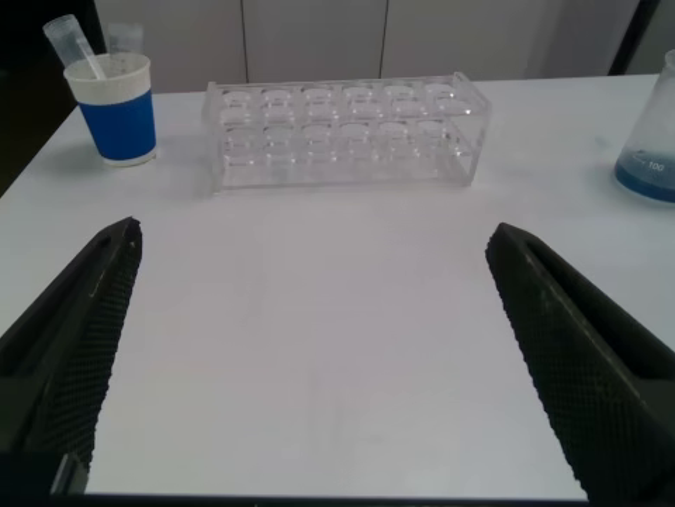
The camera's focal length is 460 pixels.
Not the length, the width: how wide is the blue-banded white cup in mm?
63 millimeters.
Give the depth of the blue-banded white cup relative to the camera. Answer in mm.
406 millimeters.
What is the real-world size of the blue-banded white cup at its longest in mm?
106 millimeters.
